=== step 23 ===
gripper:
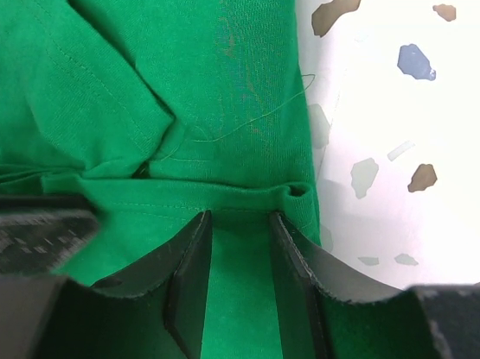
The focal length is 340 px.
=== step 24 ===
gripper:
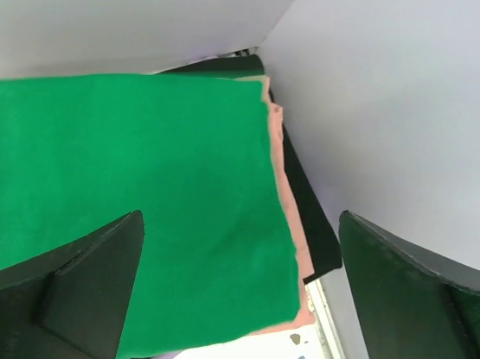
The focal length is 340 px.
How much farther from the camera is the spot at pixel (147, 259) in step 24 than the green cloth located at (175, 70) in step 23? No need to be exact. 4 inches
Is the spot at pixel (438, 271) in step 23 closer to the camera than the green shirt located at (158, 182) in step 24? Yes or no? yes
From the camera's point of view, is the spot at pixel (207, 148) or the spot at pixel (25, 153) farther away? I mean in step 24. the spot at pixel (207, 148)
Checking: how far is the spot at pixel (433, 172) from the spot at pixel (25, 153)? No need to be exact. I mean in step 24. 11 inches
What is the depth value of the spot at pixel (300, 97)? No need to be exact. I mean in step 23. 5 inches
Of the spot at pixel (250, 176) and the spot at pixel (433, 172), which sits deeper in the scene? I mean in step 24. the spot at pixel (250, 176)
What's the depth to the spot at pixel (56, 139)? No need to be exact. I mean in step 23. 6 inches
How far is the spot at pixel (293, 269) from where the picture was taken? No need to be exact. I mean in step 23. 3 inches
